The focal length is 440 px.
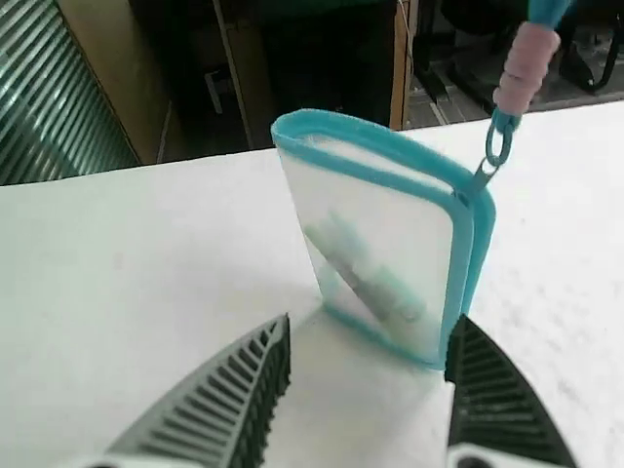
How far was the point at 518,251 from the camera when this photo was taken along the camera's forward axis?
42.0 centimetres

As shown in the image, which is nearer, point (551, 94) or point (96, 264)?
point (96, 264)

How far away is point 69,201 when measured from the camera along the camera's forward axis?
553mm

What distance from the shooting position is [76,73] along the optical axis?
111.7cm

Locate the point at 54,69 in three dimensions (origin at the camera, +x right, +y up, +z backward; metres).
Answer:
(-0.600, 0.384, -1.029)

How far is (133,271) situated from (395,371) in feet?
0.915

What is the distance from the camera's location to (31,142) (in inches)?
36.52

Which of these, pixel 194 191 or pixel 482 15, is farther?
pixel 482 15

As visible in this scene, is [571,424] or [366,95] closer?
[571,424]

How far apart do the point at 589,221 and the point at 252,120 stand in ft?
3.807

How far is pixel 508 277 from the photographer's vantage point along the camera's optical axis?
1.318 feet

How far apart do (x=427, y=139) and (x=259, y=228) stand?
0.239m

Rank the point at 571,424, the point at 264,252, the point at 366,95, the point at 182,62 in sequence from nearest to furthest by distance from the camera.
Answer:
the point at 571,424 → the point at 264,252 → the point at 366,95 → the point at 182,62

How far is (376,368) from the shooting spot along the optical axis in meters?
0.360

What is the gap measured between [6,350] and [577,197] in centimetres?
58.2

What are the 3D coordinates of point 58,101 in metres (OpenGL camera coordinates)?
(-0.590, 0.310, -1.033)

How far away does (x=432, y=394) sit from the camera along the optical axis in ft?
1.116

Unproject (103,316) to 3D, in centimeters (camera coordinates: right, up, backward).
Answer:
(-19.8, -7.8, -42.1)

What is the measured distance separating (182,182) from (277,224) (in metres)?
0.153

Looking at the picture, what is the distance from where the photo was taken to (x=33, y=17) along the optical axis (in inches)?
37.98

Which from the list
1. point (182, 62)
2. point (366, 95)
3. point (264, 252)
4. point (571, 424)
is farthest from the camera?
point (182, 62)

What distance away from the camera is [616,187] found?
45.4 centimetres

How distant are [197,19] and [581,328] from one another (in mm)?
1762
